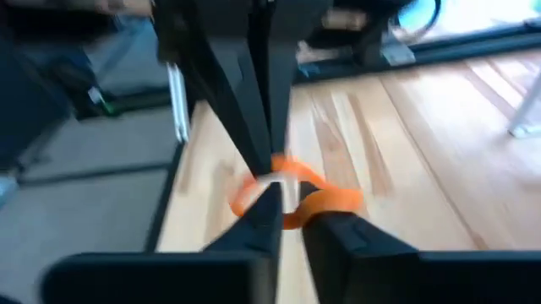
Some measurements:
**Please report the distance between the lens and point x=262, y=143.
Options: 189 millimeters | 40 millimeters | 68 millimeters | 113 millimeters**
113 millimeters

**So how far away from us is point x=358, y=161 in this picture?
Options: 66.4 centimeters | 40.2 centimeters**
40.2 centimeters

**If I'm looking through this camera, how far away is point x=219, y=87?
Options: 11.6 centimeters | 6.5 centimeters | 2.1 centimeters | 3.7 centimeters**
11.6 centimeters

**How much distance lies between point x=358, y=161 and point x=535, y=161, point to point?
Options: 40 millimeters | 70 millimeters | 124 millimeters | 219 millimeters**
219 millimeters

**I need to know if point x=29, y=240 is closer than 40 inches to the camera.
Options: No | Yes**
No

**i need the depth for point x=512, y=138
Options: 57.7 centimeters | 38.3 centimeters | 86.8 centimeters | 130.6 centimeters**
38.3 centimeters

